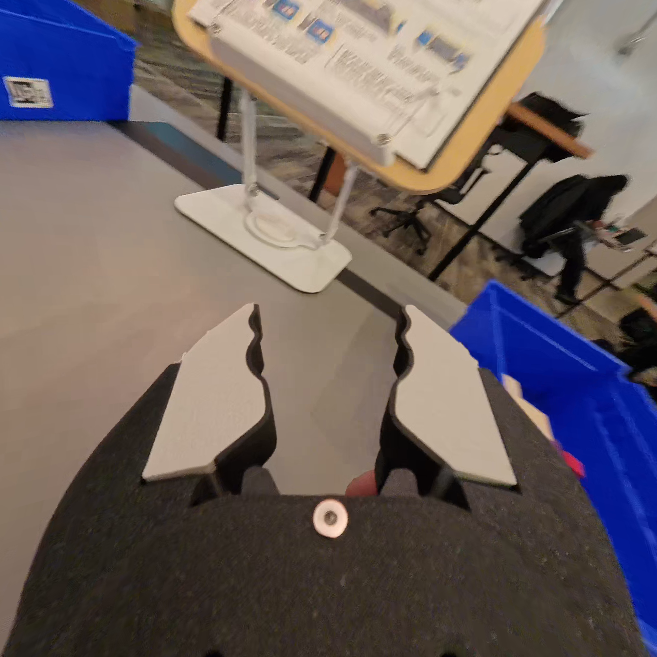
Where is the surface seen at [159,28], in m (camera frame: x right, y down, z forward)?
(-2.421, -4.295, 3.952)

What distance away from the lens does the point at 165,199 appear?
357 mm

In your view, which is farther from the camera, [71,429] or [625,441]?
[625,441]

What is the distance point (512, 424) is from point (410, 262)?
8.156ft

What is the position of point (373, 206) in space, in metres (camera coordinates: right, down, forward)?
(0.484, -1.310, 2.967)

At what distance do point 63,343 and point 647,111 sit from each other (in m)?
4.908

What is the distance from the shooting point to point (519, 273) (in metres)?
3.681

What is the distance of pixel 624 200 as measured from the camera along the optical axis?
3.254m

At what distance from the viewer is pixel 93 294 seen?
0.765 feet

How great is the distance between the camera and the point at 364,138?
255 millimetres

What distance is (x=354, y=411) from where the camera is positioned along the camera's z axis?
265mm

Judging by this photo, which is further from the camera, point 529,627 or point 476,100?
point 476,100

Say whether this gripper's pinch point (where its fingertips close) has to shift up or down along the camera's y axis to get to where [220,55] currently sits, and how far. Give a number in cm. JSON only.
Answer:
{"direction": "up", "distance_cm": 25.9}

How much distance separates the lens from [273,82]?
0.866 ft

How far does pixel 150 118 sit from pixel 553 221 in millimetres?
3935

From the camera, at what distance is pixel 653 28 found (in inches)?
101.50

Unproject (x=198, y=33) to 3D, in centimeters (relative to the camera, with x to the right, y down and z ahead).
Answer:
(-13.1, -29.8, 27.8)

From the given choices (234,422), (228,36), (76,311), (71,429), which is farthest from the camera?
(228,36)

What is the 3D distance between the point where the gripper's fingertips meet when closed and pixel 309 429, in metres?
0.134

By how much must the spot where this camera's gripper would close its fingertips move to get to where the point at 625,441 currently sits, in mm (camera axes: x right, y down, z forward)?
(327, 136, 161)

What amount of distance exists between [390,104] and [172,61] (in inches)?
183.96

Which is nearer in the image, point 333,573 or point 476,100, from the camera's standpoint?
point 333,573

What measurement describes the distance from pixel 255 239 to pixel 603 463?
49.1 centimetres

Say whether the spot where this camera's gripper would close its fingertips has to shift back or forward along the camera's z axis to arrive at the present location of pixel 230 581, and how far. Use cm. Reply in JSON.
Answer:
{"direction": "back", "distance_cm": 10.1}

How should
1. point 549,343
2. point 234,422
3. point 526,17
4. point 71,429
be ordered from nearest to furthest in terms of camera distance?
point 234,422 → point 71,429 → point 526,17 → point 549,343

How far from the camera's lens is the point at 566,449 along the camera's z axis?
347 mm

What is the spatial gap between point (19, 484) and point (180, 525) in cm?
17.7
